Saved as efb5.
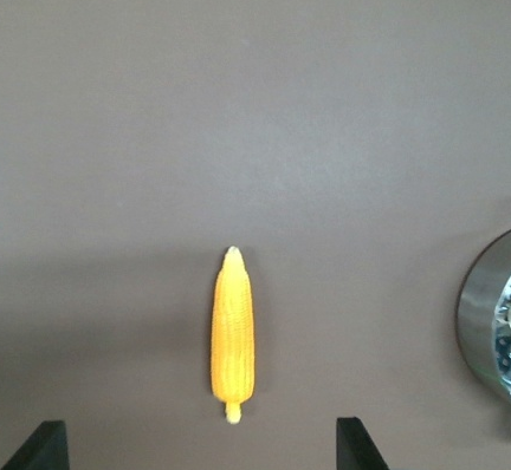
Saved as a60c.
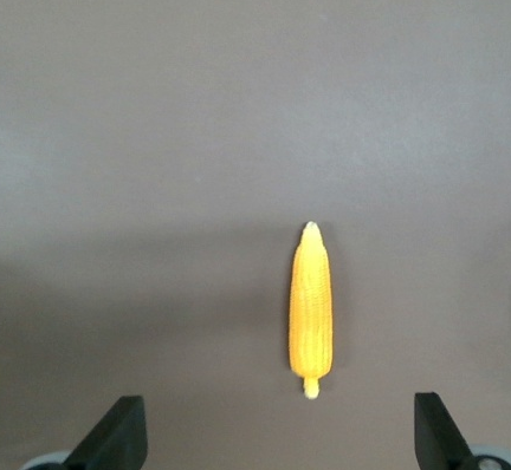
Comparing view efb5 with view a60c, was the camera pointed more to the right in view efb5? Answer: yes
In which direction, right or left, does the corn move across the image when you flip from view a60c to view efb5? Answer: left
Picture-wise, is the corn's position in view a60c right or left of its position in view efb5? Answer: right
